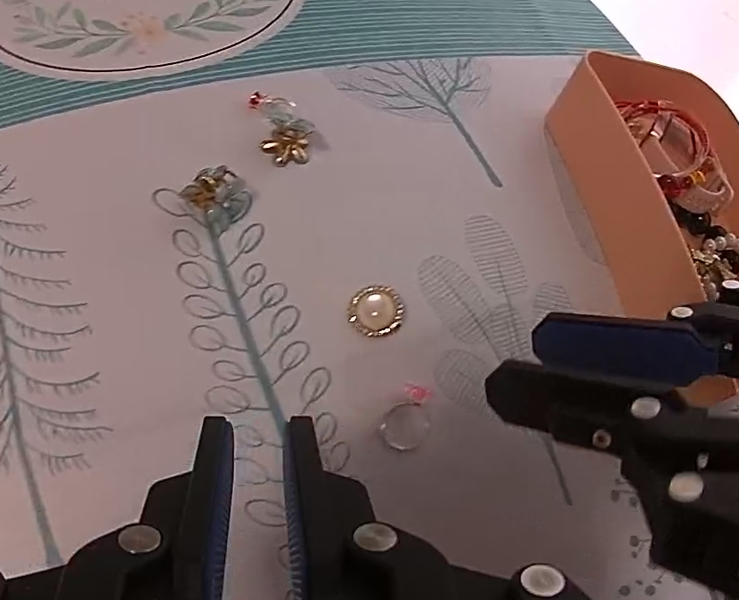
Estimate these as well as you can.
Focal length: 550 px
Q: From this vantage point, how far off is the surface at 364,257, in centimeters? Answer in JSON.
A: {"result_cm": 21.4}
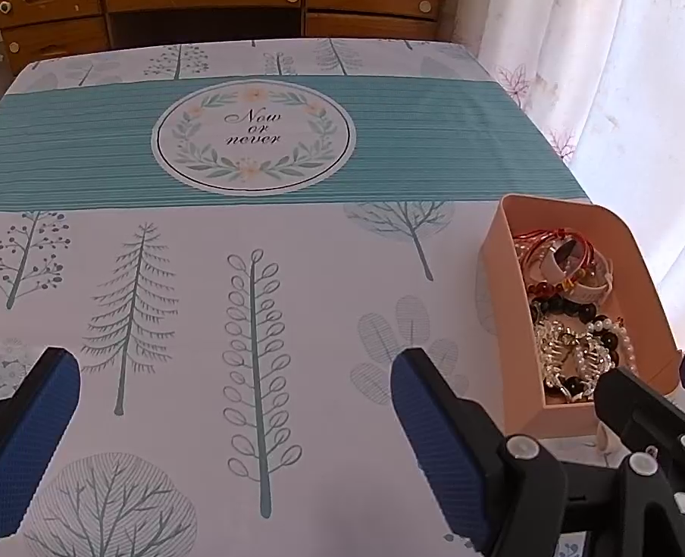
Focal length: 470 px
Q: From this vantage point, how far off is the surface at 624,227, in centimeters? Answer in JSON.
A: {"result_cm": 35.0}
